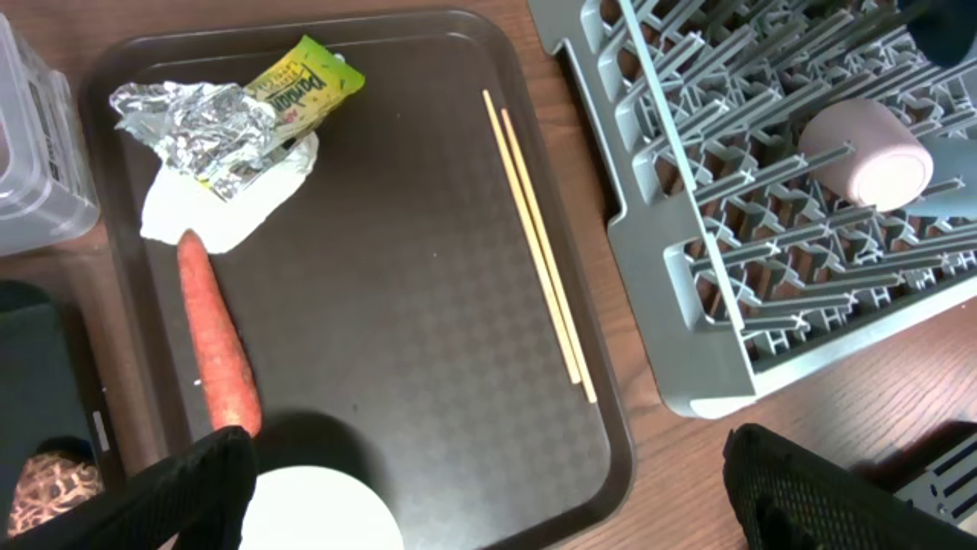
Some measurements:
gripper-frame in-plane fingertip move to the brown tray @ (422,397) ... 2 inches to the left, then 6 inches down
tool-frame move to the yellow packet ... 5 inches to the left, then 2 inches up, then 11 inches forward
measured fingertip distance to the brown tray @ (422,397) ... 10 inches
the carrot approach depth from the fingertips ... 7 inches
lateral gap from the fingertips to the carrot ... 6 inches to the left
